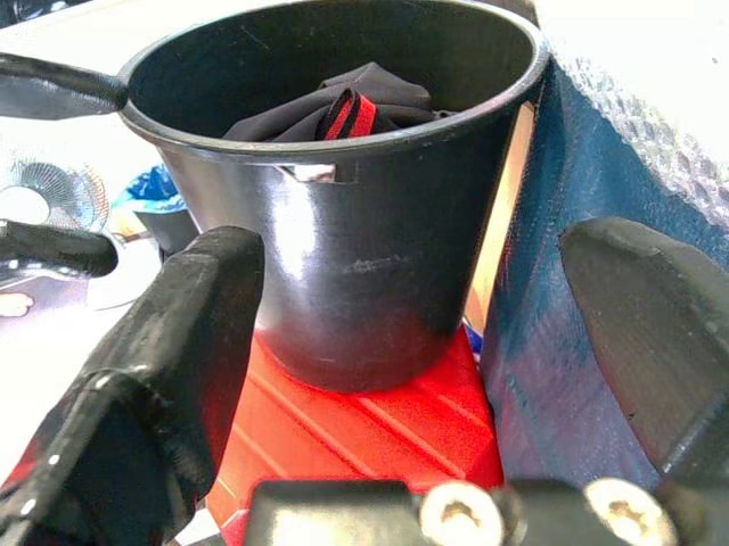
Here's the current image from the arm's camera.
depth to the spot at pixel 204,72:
40.0 centimeters
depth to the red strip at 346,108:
28.1 centimeters
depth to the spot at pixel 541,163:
27.3 centimeters
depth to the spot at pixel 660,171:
15.3 centimeters
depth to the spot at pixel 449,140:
23.2 centimeters
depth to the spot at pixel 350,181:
23.7 centimeters
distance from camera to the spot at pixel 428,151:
23.3 centimeters
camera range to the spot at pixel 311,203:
25.3 centimeters
